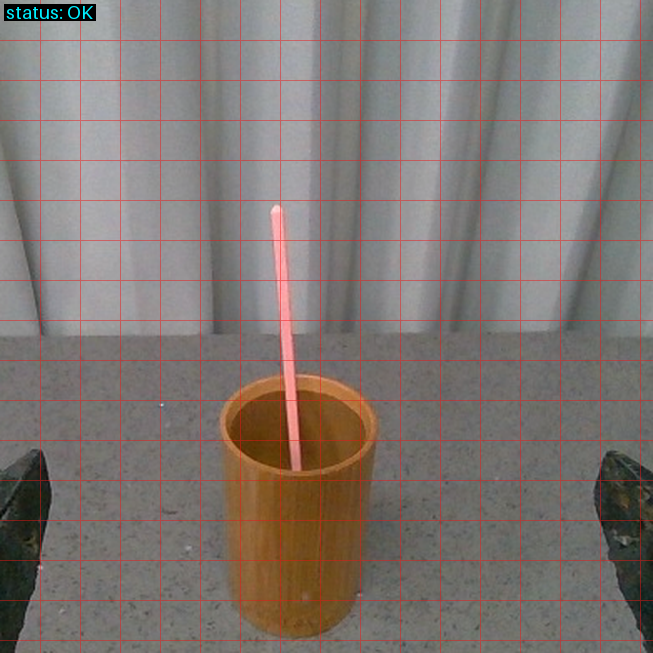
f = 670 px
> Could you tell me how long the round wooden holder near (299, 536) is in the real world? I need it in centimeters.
15.0 cm
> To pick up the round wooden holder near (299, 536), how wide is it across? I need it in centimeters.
7.4 cm
